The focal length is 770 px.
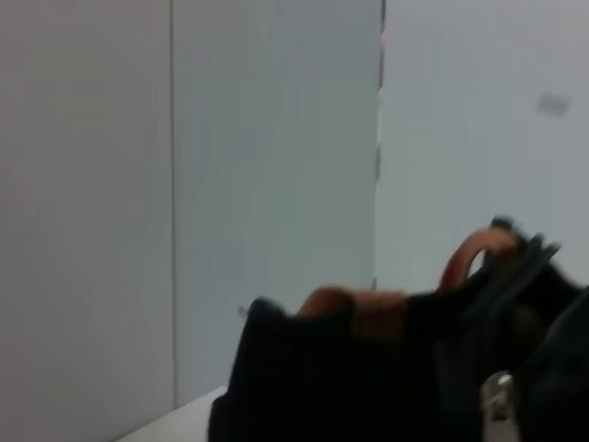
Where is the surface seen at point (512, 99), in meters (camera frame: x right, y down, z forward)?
(0.250, -0.140, 0.910)

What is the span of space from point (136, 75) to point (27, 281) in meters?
0.181

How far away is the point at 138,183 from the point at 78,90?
0.297 ft

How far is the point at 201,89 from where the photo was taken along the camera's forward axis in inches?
25.94

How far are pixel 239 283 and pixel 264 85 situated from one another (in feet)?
0.633

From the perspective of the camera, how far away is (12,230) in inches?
19.23

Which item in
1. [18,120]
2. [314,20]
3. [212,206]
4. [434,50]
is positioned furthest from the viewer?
[434,50]

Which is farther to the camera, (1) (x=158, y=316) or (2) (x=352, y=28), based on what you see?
(2) (x=352, y=28)

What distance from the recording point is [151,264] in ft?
2.001

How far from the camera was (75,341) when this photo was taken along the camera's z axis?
0.542 meters

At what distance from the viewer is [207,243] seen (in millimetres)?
677

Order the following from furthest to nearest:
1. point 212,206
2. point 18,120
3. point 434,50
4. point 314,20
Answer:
point 434,50, point 314,20, point 212,206, point 18,120

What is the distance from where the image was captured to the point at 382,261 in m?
1.004

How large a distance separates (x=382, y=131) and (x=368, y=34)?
4.79 inches

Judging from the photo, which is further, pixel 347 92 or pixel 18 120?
pixel 347 92

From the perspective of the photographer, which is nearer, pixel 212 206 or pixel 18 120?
pixel 18 120

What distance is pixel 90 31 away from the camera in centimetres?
54.1

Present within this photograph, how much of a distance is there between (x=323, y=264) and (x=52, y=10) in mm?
456

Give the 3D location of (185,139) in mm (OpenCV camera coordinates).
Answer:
(-91, -69, 642)

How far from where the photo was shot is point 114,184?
1.867 feet

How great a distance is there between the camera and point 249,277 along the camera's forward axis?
741 mm

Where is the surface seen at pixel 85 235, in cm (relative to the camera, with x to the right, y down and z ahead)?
(-14.9, 1.0, 54.5)

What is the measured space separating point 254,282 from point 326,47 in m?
0.282
